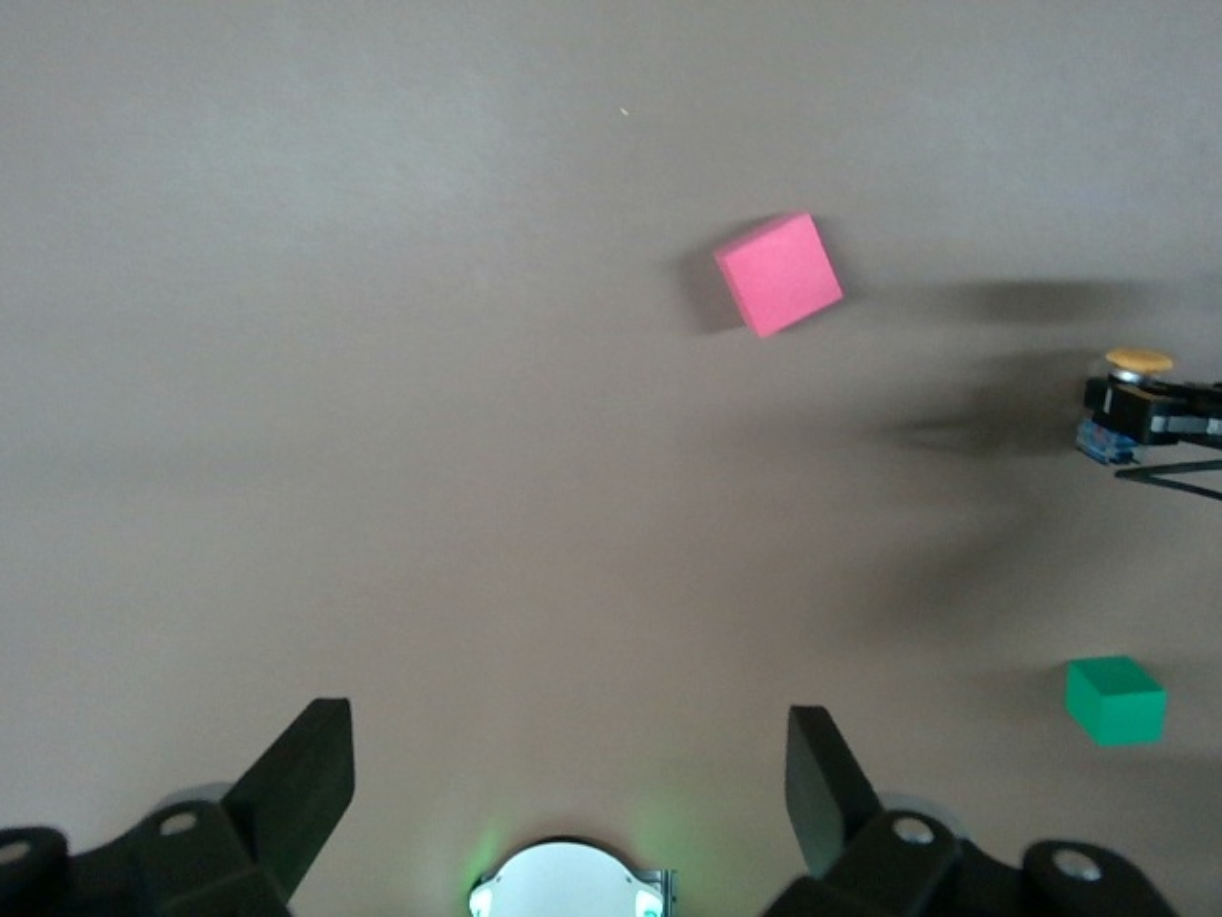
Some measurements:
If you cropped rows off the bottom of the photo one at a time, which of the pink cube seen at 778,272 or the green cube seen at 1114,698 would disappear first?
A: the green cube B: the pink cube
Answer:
A
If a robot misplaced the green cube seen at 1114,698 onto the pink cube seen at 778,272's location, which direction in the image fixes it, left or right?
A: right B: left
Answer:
A
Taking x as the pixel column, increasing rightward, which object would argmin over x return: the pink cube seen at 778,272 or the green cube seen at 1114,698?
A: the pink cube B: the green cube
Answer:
A
